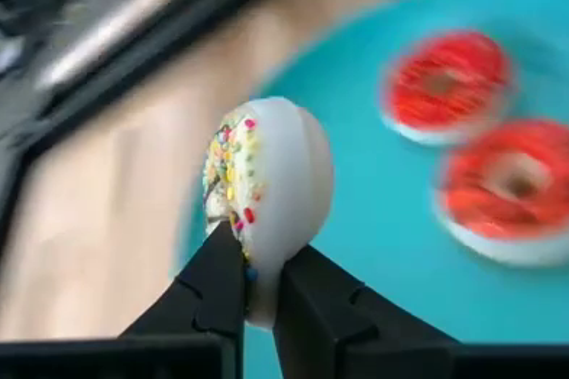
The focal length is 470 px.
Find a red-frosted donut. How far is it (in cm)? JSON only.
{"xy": [451, 80], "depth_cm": 17.5}
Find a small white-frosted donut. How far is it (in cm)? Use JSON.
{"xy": [267, 180], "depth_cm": 8.7}
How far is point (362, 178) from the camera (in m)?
0.20
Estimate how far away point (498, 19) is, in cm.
18.2
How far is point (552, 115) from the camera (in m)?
0.15
